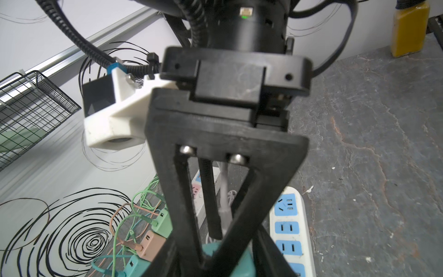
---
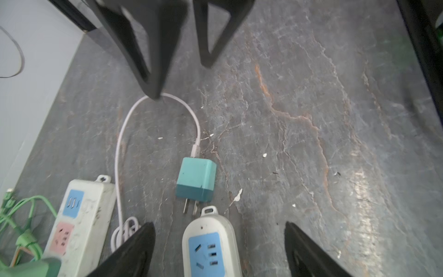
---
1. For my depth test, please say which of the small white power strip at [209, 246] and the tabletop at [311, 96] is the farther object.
the tabletop
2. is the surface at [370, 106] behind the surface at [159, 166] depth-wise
no
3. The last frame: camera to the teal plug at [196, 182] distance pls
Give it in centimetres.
about 17.7 cm
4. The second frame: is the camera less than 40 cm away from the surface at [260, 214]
yes
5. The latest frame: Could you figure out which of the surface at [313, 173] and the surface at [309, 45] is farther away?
the surface at [309, 45]
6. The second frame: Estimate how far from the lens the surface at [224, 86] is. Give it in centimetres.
about 23.8 cm
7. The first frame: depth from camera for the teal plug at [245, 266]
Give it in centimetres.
about 7.8 cm
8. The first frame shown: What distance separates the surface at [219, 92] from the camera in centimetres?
about 6.2 cm
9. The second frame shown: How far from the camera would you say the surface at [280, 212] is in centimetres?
about 16.3 cm
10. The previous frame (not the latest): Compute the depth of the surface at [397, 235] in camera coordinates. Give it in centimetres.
about 18.6 cm
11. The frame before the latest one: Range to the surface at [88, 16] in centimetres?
about 48.9 cm
